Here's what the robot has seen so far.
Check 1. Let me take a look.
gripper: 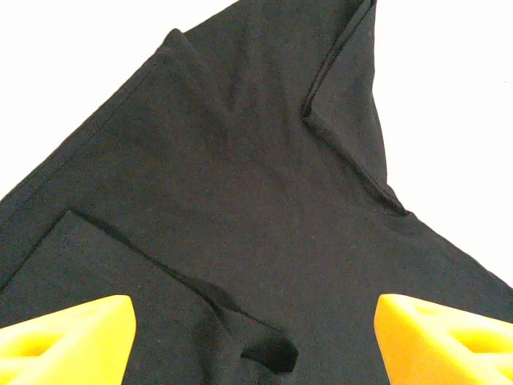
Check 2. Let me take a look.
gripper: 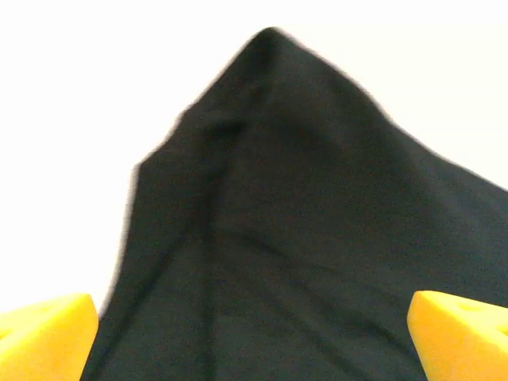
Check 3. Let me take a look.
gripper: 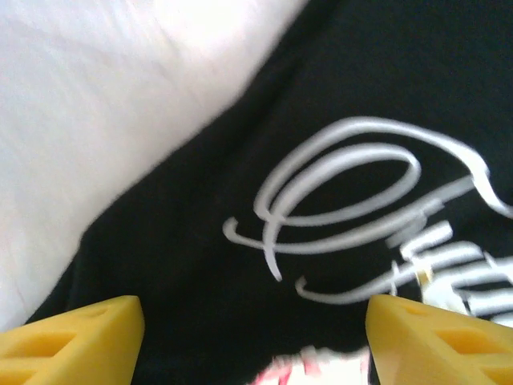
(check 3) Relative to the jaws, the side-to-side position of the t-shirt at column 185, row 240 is 2.1cm left.
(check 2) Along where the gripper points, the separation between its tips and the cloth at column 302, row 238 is 6.5cm.
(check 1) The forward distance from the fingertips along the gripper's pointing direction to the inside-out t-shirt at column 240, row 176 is 13.5cm.
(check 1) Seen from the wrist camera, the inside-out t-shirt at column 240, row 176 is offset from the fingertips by 0.8cm left.
